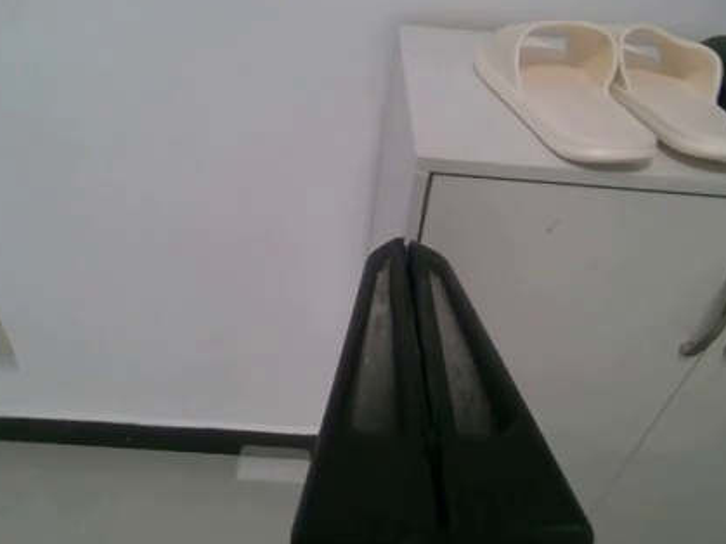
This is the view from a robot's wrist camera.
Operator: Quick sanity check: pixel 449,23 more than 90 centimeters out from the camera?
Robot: nope
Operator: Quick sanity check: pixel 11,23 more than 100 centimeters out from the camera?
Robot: nope
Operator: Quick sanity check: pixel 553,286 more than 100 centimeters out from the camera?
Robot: nope
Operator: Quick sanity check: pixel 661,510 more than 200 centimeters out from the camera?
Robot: nope
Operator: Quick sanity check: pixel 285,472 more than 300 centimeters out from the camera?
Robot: nope
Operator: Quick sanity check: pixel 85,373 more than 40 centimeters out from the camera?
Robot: yep
